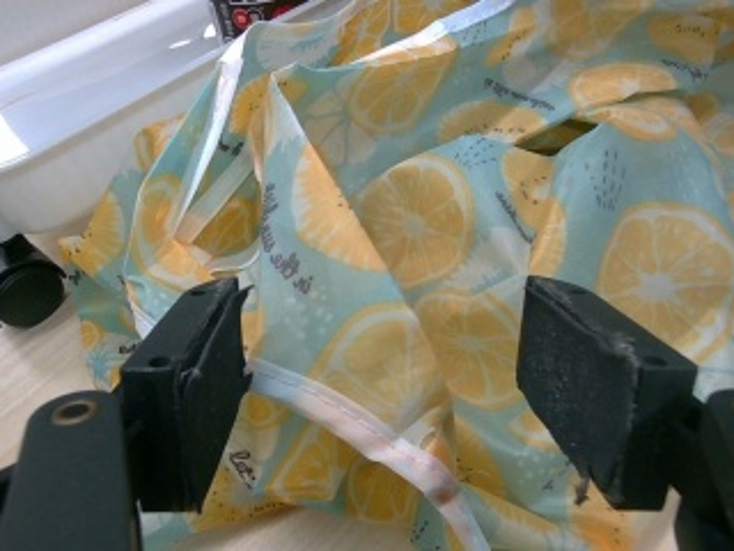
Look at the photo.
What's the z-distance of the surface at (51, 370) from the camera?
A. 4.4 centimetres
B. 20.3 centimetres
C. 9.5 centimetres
B.
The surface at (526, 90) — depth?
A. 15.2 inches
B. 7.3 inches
B.
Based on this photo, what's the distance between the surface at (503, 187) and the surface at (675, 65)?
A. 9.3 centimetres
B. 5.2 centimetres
A.
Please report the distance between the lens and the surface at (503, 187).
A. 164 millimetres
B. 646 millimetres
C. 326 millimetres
A.
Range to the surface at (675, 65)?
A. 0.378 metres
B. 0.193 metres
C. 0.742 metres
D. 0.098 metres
B.
